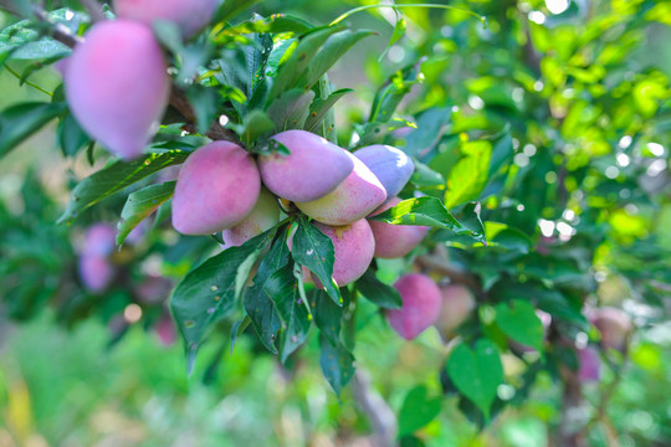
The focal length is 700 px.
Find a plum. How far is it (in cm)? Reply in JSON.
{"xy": [118, 86], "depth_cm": 27.6}
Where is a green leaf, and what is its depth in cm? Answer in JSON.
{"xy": [213, 291], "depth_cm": 34.6}
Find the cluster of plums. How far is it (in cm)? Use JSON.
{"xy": [302, 185], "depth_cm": 33.4}
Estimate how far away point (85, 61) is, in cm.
28.1
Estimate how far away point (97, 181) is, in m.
0.343
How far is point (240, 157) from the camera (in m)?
0.338
